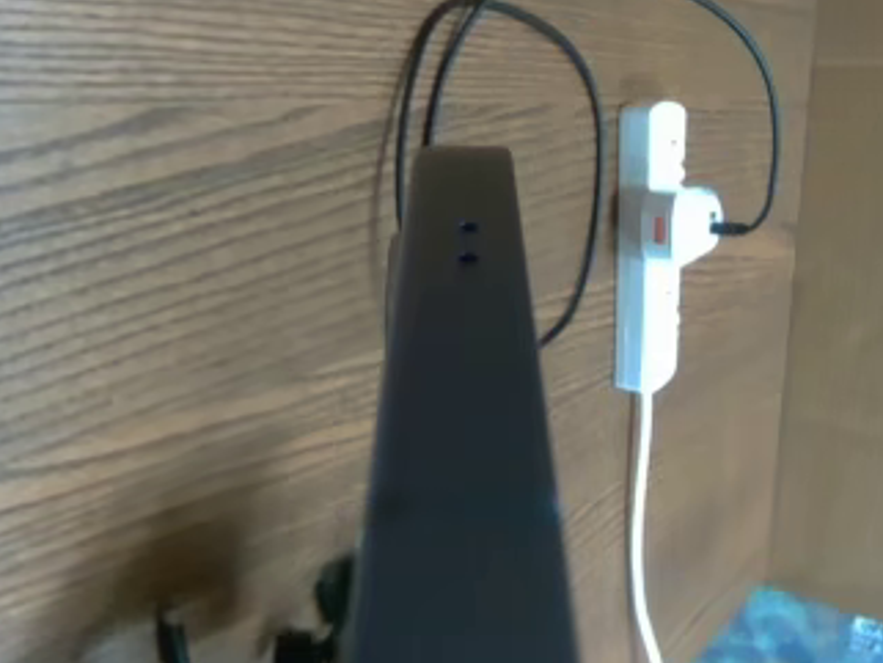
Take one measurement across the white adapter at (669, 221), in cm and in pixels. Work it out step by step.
Actual size ≈ 20.2 cm
Edge pixels: (665, 381), (672, 104)
Size in pixels = sqrt((672 - 665)^2 + (381 - 104)^2) = 277 px
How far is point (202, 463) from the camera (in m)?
0.37
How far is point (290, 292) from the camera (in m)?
0.40
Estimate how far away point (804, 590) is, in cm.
102.4
